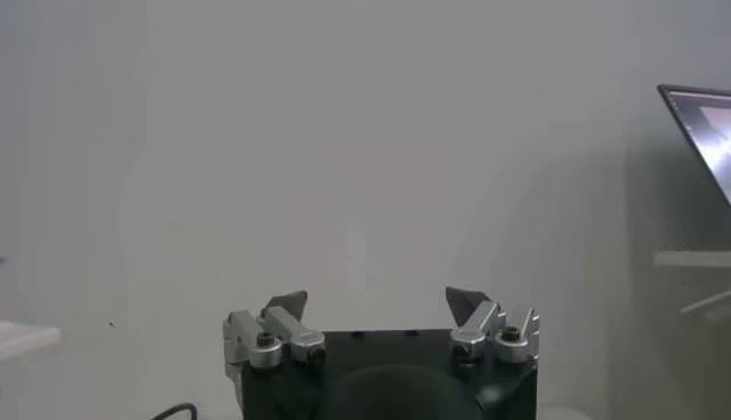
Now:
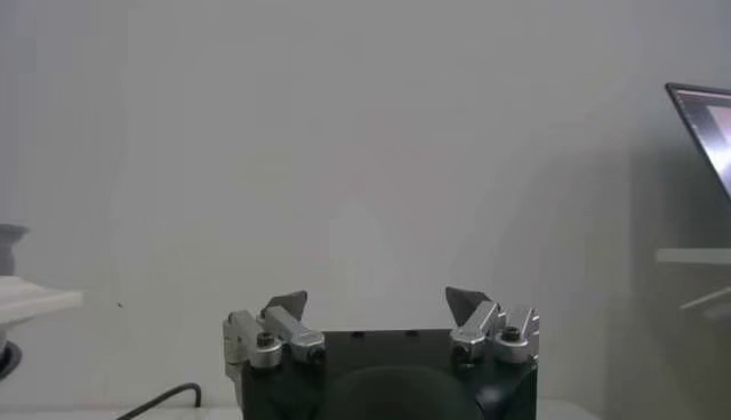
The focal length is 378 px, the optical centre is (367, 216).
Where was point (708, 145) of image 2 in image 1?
[702, 146]
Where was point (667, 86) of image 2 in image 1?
[660, 87]
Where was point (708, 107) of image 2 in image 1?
[701, 108]
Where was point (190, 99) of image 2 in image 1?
[180, 111]
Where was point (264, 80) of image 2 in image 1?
[255, 90]
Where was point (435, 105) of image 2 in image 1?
[429, 111]
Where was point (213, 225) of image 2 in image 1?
[206, 237]
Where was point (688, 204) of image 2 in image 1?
[683, 206]
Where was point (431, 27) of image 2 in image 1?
[422, 33]
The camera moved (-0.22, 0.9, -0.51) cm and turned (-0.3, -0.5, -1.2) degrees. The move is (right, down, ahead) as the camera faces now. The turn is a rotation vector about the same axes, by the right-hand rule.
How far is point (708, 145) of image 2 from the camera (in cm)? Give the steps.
Match in image 1: (702, 146)
Lens distortion: small
With the camera's turn undone = (702, 146) rotated by (0.3, 0.5, 1.2) degrees = (710, 151)
Shift in y = 151 - 145 = 6 px, too small to triangulate
Depth by eye ≈ 48.0 cm
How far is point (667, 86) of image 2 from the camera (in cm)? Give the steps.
Match in image 1: (660, 87)
Lens distortion: small
With the camera's turn undone = (660, 87) rotated by (0.3, 0.5, 1.2) degrees = (669, 90)
Shift in y = 90 - 86 = 4 px, too small to triangulate
Depth by eye ≈ 52.1 cm
